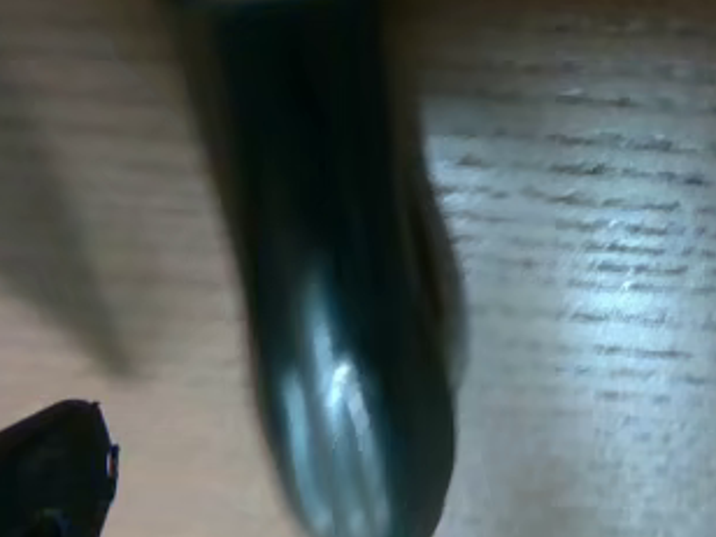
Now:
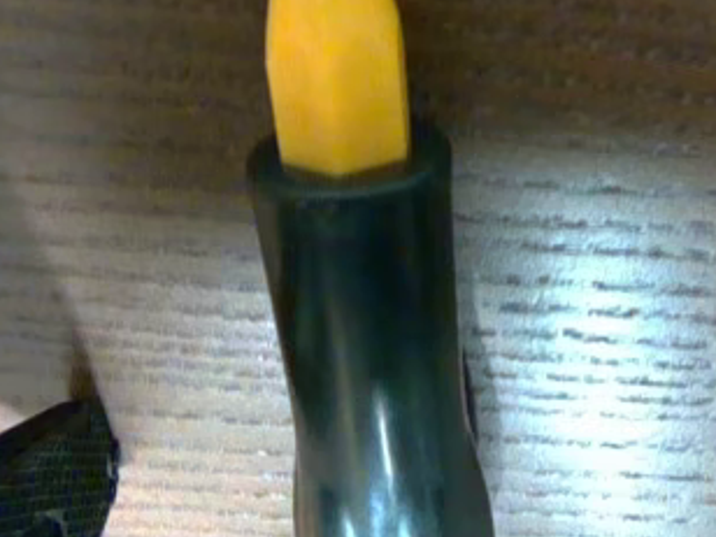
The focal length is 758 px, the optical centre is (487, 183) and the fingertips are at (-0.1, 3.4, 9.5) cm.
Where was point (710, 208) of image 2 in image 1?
[681, 52]
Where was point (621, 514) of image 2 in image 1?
[598, 392]
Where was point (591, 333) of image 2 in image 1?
[556, 191]
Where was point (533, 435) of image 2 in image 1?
[501, 304]
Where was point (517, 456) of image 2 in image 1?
[485, 327]
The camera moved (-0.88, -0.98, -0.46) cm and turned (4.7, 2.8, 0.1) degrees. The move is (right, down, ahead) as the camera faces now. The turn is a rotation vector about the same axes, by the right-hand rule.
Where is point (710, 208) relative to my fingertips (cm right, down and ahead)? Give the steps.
Match in image 1: (681, 52)
Lens distortion: small
With the camera's turn undone = (681, 52) rotated by (-4.7, -2.8, -0.1) degrees = (640, 116)
Parallax in y = 116 − 208 = -92 px
Pixels from centre = 116 − 183 = -67 px
Depth = (focal length × move down − pixels from centre × move ahead) ÷ parallax = (758 × (-0.98) − (-67) × (-0.46)) ÷ (-92) = (-742.84 − 30.82) ÷ (-92) = -773.66 ÷ (-92) = 8.4 cm
Right of the camera = (x − centre x) × depth ÷ focal length = (710 − 487) × 8.4 ÷ 758 = 2.5 cm
Down from the camera = (y − centre y) × depth ÷ focal length = (208 − 183) × 8.4 ÷ 758 = 0.3 cm
From the fingertips = (right, down, depth) − fingertips = (2.5, 0.3, 8.4) − (-0.1, 3.4, 9.5) = (2.6, -3.1, -1.1) cm
Would the fingertips close on that exact spot? no
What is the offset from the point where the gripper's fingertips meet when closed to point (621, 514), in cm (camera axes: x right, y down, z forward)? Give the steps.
Match in image 1: (598, 392)
Lens distortion: small
With the camera's turn undone = (598, 392) rotated by (-4.7, -2.8, -0.1) degrees = (563, 459)
Parallax in x = 563 − 621 = -58 px
Pixels from centre = 563 − 487 = 76 px
Depth = (focal length × move right − pixels from centre × move ahead) ÷ parallax = (758 × (-0.88) − 76 × (-0.46)) ÷ (-58) = (-667.04 − (-34.96)) ÷ (-58) = -632.08 ÷ (-58) = 10.9 cm
Right of the camera = (x − centre x) × depth ÷ focal length = (621 − 487) × 10.9 ÷ 758 = 1.9 cm
Down from the camera = (y − centre y) × depth ÷ focal length = (514 − 183) × 10.9 ÷ 758 = 4.8 cm
From the fingertips = (right, down, depth) − fingertips = (1.9, 4.8, 10.9) − (-0.1, 3.4, 9.5) = (2.0, 1.4, 1.4) cm
Would the fingertips close on that exact spot? no
